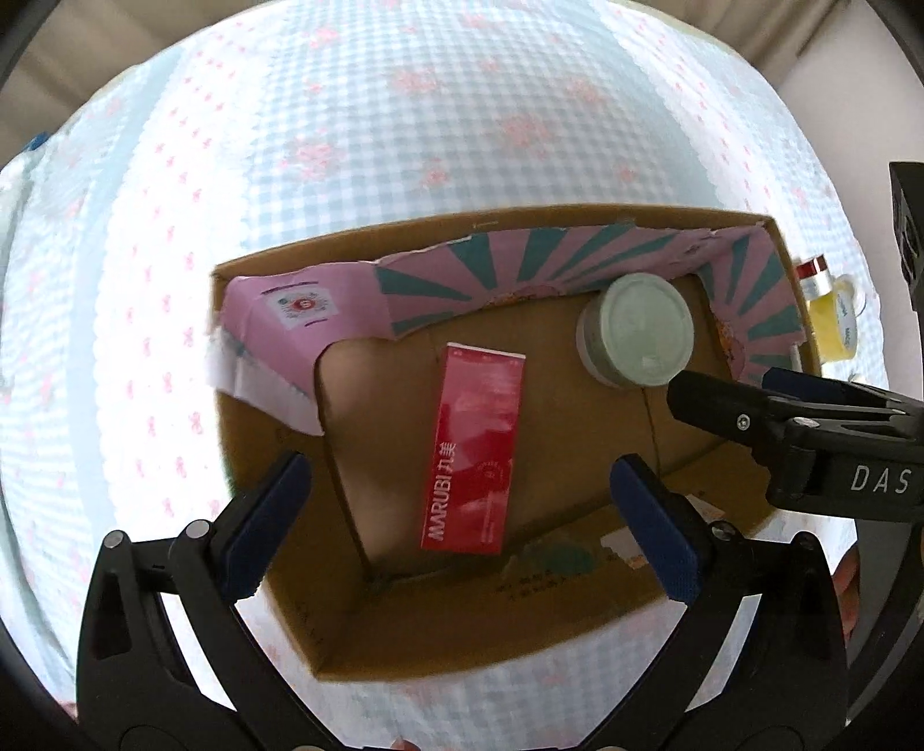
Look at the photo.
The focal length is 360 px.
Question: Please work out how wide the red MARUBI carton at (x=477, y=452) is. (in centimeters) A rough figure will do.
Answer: Roughly 4 centimeters.

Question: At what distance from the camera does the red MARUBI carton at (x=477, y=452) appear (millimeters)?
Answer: About 156 millimeters from the camera.

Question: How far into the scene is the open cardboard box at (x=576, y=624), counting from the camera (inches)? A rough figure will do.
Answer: It's 4 inches away.

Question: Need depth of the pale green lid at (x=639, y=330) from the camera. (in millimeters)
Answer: 175 millimeters, roughly.

